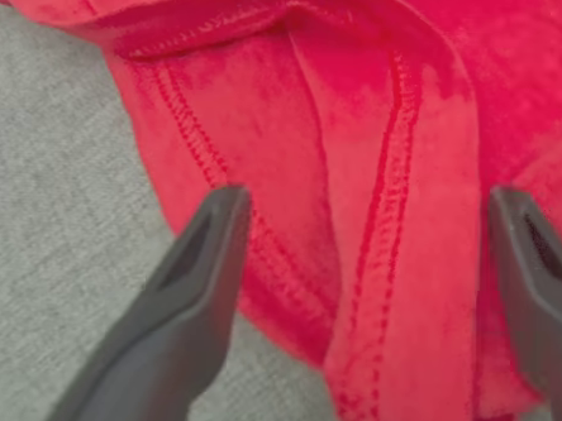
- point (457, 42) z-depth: 128 mm
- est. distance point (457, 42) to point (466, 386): 73 mm
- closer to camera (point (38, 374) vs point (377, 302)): point (377, 302)
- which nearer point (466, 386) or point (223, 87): point (466, 386)
